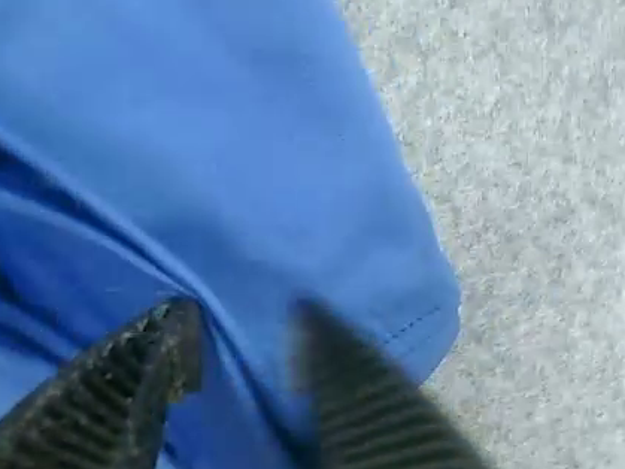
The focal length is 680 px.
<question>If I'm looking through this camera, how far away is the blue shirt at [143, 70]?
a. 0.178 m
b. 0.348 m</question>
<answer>a</answer>
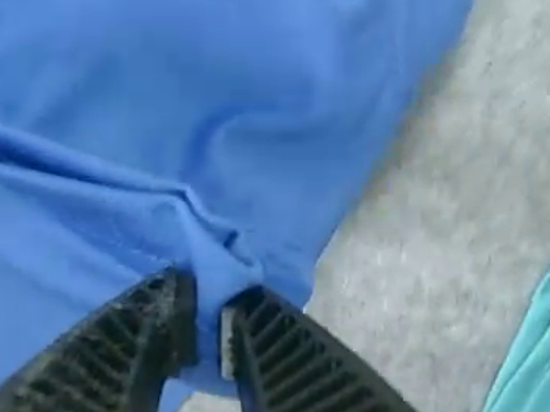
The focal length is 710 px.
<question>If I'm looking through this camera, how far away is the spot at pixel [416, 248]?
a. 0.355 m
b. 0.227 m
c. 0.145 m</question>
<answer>b</answer>
